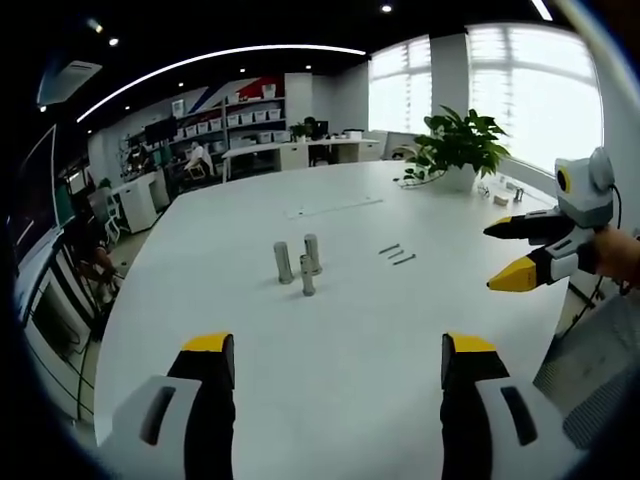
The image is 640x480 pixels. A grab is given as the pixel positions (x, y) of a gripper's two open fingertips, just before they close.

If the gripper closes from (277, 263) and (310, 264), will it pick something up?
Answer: No

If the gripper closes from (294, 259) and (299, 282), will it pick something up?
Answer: No

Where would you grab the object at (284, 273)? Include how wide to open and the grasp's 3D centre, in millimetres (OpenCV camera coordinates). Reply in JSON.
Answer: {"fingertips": [[270, 262], [295, 260]], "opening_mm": 38, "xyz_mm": [-75, 28, 310]}

